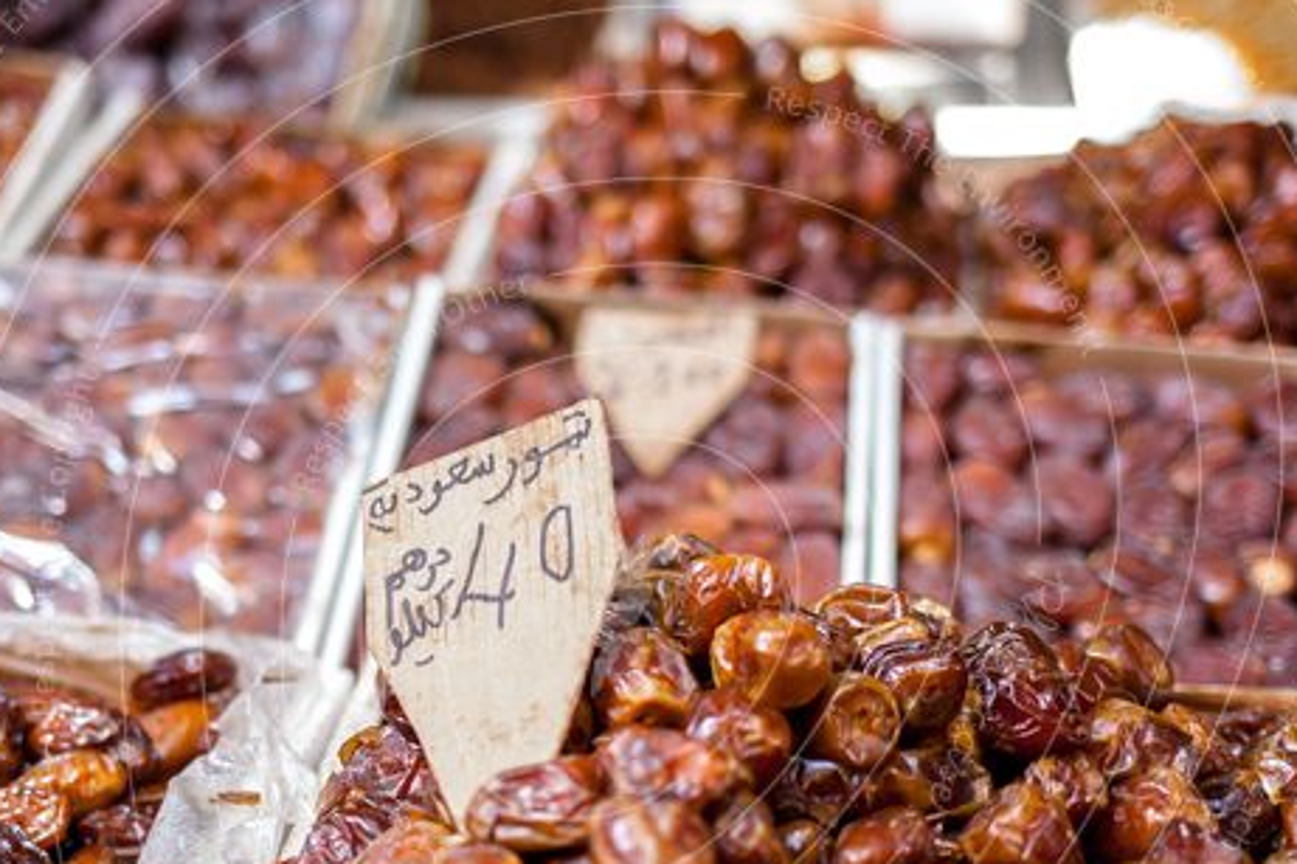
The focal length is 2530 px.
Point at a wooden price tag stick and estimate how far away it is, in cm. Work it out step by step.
Pixel: (493, 595)
Edge pixels: (454, 814), (538, 420)
Span in the image = sqrt((538 - 454)^2 + (814 - 420)^2) = 403 px
Actual span: about 12.6 cm
Depth = focal length * actual span / span in the image = 2530 * 12.6 / 403 = 79.1 cm
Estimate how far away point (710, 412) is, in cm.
110.0
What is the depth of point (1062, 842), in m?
0.761
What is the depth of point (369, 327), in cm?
114.5
